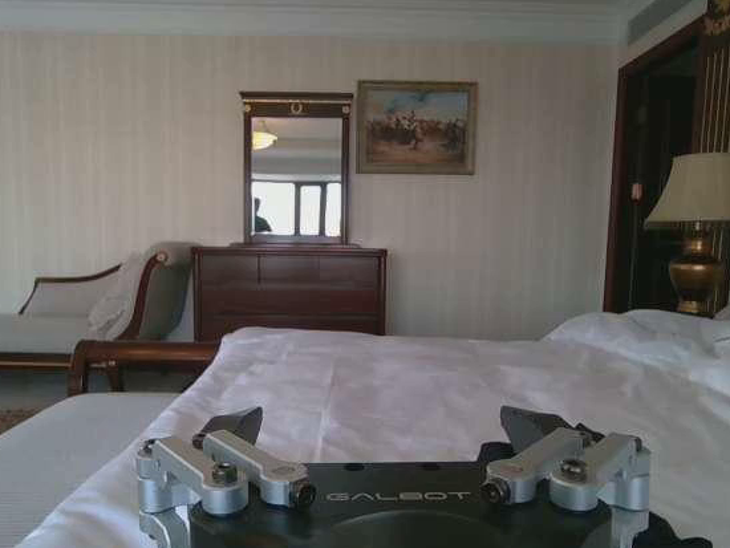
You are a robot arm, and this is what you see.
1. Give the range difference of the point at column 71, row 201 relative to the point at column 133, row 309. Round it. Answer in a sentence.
Seen from the camera, the point at column 71, row 201 lies further off than the point at column 133, row 309 by about 2 ft.
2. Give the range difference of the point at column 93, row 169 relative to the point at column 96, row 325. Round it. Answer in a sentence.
Seen from the camera, the point at column 93, row 169 lies further off than the point at column 96, row 325 by about 2 ft.
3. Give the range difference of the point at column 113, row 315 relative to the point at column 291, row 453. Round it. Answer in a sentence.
Seen from the camera, the point at column 113, row 315 lies further off than the point at column 291, row 453 by about 7 ft.
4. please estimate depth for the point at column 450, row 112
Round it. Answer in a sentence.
Relative to the camera, the point at column 450, row 112 sits at a depth of 12 ft.
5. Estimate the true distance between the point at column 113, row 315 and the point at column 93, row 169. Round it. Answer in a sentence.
The distance separating the point at column 113, row 315 and the point at column 93, row 169 is roughly 4 ft.
